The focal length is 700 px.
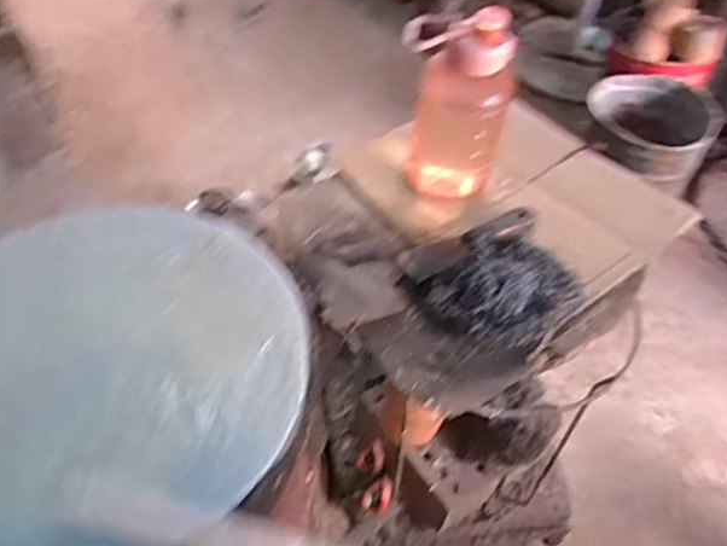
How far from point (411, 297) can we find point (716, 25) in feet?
4.794

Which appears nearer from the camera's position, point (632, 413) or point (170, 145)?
point (632, 413)

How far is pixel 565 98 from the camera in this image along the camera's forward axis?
7.414 feet

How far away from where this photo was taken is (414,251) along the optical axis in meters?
0.858

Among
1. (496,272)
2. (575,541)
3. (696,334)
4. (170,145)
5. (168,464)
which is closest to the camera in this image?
(168,464)

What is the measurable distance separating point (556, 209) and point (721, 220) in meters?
1.200

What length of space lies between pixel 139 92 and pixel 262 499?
7.422 feet

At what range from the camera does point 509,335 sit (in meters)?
0.757

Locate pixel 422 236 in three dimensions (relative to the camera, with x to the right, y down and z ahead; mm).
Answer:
(74, -45, 890)

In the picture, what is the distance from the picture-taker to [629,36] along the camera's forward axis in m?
2.016

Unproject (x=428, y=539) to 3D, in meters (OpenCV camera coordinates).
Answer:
(0.108, 0.451, 1.152)

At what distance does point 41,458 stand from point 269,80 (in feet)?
6.543

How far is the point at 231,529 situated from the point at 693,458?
1306 mm

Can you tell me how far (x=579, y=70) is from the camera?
8.052 ft

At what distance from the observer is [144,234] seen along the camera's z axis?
0.721m

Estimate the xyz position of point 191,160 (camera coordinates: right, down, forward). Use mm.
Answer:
(-502, -323, 2068)

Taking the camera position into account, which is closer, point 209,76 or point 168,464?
point 168,464

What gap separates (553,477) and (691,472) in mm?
530

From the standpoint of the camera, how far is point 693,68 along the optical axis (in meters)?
1.888

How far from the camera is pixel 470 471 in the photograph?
105.7cm

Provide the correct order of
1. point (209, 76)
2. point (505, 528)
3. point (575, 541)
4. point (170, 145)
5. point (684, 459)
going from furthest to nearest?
point (209, 76) > point (170, 145) > point (684, 459) > point (575, 541) > point (505, 528)

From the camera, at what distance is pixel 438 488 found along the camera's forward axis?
1038 mm

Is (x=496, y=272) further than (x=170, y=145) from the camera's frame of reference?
No
